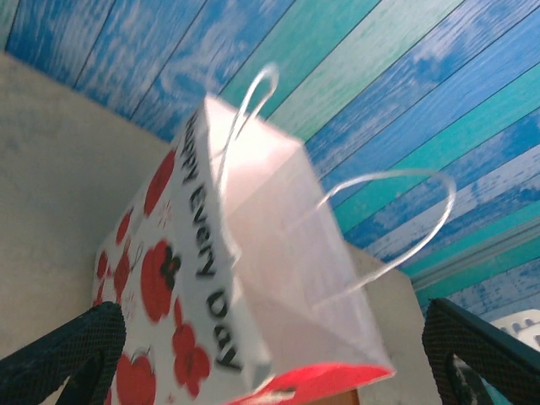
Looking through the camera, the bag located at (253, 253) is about 14 inches away.
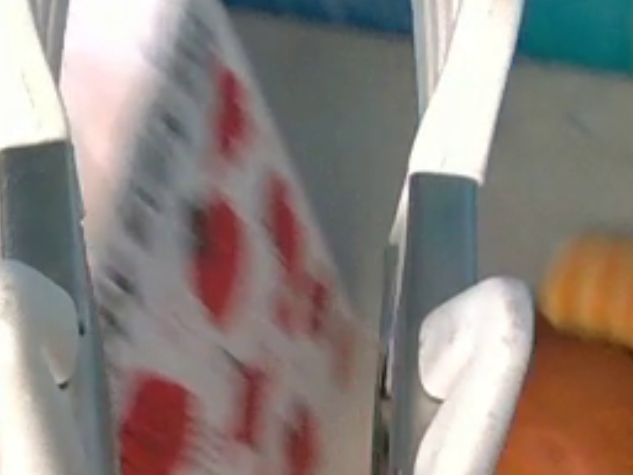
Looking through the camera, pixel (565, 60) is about 27 inches away.
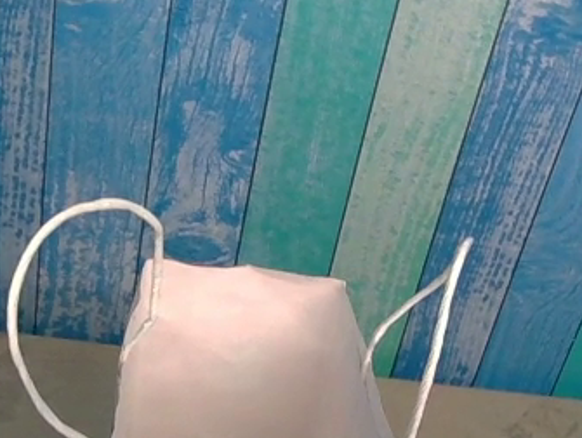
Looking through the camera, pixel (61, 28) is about 22 inches away.
